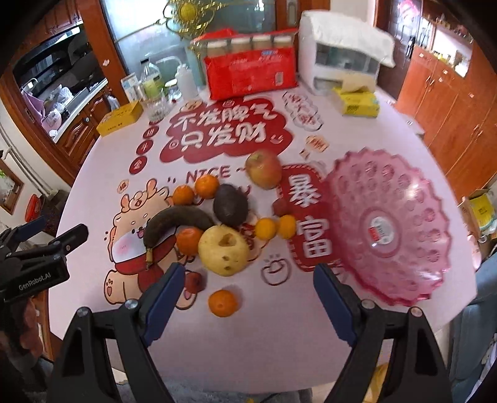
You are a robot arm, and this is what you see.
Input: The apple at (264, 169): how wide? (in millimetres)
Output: 62 millimetres wide.
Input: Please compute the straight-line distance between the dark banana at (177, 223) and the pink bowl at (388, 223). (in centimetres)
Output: My estimate is 38.4 centimetres.
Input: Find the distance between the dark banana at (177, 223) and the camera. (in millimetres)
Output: That's 310 millimetres.
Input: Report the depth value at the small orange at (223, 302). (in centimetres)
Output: About 23.0 centimetres.
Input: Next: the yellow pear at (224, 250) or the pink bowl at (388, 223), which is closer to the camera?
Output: The yellow pear is closest.
